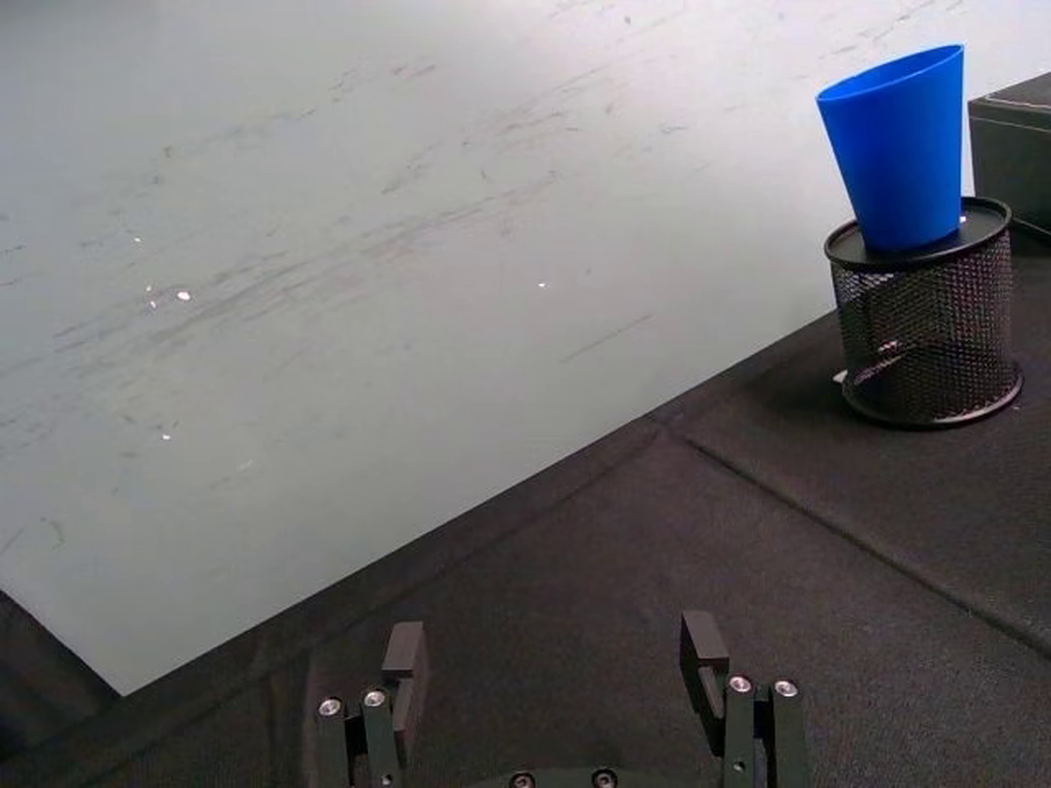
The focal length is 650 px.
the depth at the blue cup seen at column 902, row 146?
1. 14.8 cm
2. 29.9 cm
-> 2
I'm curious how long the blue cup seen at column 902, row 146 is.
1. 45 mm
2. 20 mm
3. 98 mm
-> 3
